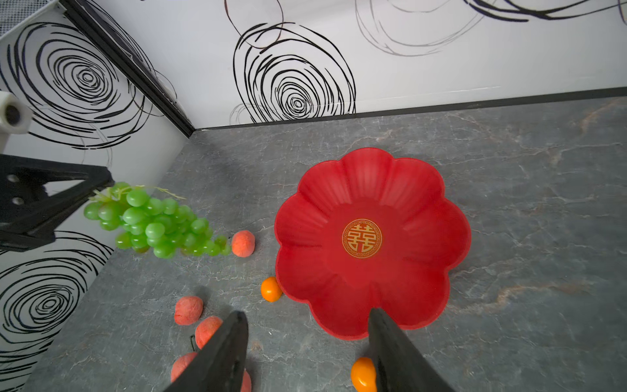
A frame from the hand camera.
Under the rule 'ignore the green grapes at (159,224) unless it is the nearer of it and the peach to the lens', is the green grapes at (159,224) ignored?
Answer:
no
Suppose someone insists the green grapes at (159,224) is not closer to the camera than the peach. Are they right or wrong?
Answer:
wrong
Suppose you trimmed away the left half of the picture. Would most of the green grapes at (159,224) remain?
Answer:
no
